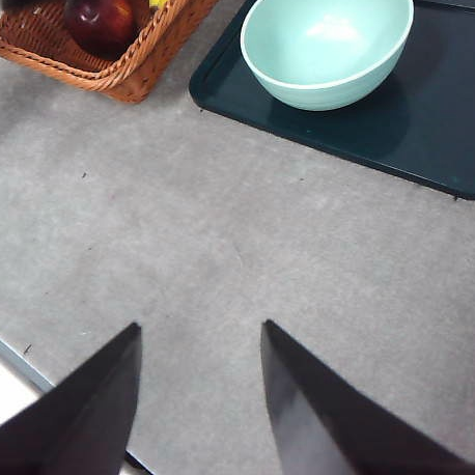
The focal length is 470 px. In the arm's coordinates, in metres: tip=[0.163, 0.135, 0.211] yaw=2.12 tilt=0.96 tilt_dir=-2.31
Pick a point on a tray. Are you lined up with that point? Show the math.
Tray: at (441, 127)
Spot straight below the gripper: (315, 428)
Gap right in the picture ~ 0.111 m
Gap up in the picture ~ 0.191 m
Picture right, in the arm's axes = (cos(yaw), sin(yaw)) = (cos(2.12), sin(2.12)) = (-0.522, 0.853)
Picture up, in the arm's axes = (-sin(yaw), cos(yaw)) = (-0.853, -0.522)
Move = gap right * picture right + gap up * picture up = 0.111 * (-0.522, 0.853) + 0.191 * (-0.853, -0.522) = (-0.221, -0.005) m
Goal = tip + move = (0.163, 0.135) + (-0.221, -0.005) = (-0.058, 0.130) m
Length of the move = sqrt((-0.221)**2 + (-0.005)**2) = 0.221 m
Lined up (within 0.02 m)? 0.221 >= 0.02, so no
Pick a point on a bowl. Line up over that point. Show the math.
Bowl: at (323, 38)
Spot straight below the gripper: (315, 428)
Gap right in the picture ~ 0.045 m
Gap up in the picture ~ 0.294 m
Picture right, in the arm's axes = (cos(yaw), sin(yaw)) = (cos(2.12), sin(2.12)) = (-0.522, 0.853)
Picture up, in the arm's axes = (-sin(yaw), cos(yaw)) = (-0.853, -0.522)
Move = gap right * picture right + gap up * picture up = 0.045 * (-0.522, 0.853) + 0.294 * (-0.853, -0.522) = (-0.274, -0.115) m
Goal = tip + move = (0.163, 0.135) + (-0.274, -0.115) = (-0.111, 0.020) m
Length of the move = sqrt((-0.274)**2 + (-0.115)**2) = 0.297 m
Lined up already (within 0.02 m)? 0.297 >= 0.02, so no
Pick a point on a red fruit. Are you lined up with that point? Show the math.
Red fruit: at (100, 21)
Spot straight below the gripper: (315, 428)
Gap right in the picture ~ -0.139 m
Gap up in the picture ~ 0.336 m
Picture right, in the arm's axes = (cos(yaw), sin(yaw)) = (cos(2.12), sin(2.12)) = (-0.522, 0.853)
Picture up, in the arm's axes = (-sin(yaw), cos(yaw)) = (-0.853, -0.522)
Move = gap right * picture right + gap up * picture up = -0.139 * (-0.522, 0.853) + 0.336 * (-0.853, -0.522) = (-0.214, -0.294) m
Goal = tip + move = (0.163, 0.135) + (-0.214, -0.294) = (-0.051, -0.159) m
Length of the move = sqrt((-0.214)**2 + (-0.294)**2) = 0.364 m
Lined up (within 0.02 m)? 0.364 >= 0.02, so no
